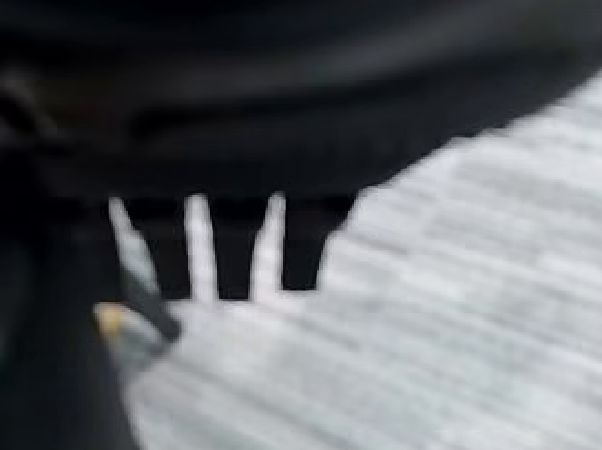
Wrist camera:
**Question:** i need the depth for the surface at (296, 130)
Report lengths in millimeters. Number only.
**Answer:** 52

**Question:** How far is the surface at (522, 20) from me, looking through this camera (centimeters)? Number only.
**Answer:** 5.0

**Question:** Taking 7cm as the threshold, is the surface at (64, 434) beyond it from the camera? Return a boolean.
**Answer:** false

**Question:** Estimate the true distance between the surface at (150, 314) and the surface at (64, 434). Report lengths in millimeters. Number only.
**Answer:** 523

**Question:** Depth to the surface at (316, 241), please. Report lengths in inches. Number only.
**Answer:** 4.3

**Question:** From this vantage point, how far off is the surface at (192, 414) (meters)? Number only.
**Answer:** 0.541

